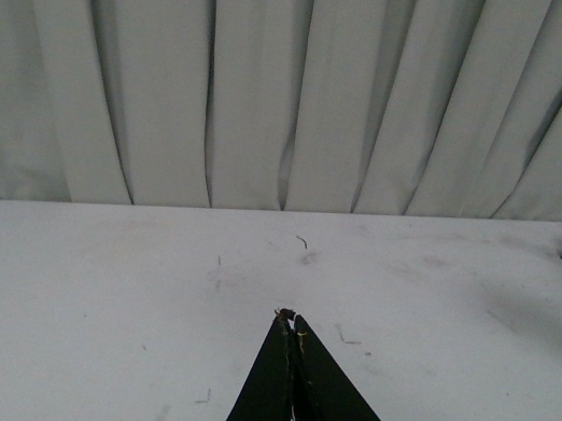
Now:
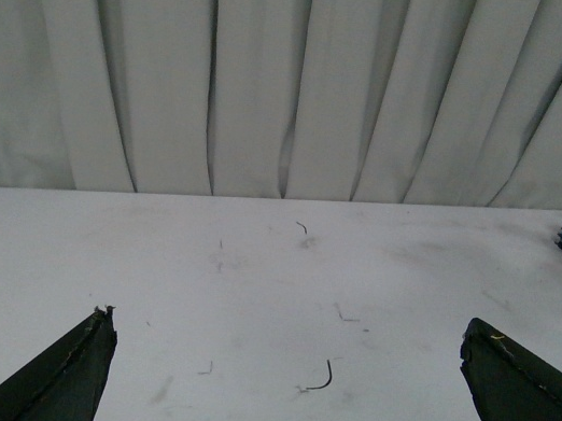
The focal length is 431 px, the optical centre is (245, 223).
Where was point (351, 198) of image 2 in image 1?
[352, 210]
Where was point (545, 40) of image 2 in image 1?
[552, 52]
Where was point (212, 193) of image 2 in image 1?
[210, 205]
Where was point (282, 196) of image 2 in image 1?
[282, 208]
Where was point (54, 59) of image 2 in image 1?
[47, 71]
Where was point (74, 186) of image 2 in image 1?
[70, 198]
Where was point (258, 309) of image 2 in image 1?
[258, 331]
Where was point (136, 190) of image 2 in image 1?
[132, 202]
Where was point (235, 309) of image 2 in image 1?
[233, 331]
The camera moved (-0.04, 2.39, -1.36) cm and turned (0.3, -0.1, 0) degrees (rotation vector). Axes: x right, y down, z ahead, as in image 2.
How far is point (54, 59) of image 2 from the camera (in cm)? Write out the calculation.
Match in image 1: (47, 71)
Lens distortion: small
Without the rotation = (47, 71) rotated by (-0.3, 0.1, 0) degrees = (48, 74)
Shift in y = 74 − 59 = 15 px
Pixels from centre = 74 − 223 = -149 px
Depth = (focal length × move down − pixels from centre × move ahead) / shift = (431 × 2.39 − (-149) × (-1.36)) / 15 = (1030.09 − 202.64) / 15 = 827.45 / 15 = 55.2 cm
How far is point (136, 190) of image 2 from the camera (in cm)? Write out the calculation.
Match in image 1: (132, 202)
Lens distortion: small
Without the rotation = (132, 202) rotated by (-0.3, 0.1, 0) degrees = (133, 204)
Shift in y = 204 − 190 = 14 px
Pixels from centre = 204 − 223 = -19 px
Depth = (focal length × move down − pixels from centre × move ahead) / shift = (431 × 2.39 − (-19) × (-1.36)) / 14 = (1030.09 − 25.84) / 14 = 1004.25 / 14 = 71.7 cm
